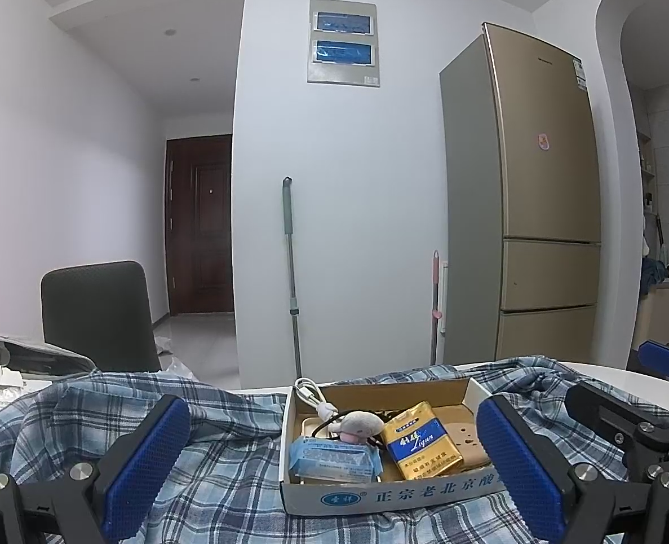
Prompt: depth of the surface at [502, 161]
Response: 1.03 m

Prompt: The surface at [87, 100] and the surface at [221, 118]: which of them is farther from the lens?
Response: the surface at [221, 118]

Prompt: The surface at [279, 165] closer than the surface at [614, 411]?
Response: no

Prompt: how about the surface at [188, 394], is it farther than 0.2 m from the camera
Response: yes

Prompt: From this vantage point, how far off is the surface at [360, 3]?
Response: 1.36 m

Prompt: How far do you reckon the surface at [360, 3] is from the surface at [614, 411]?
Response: 1.89 m

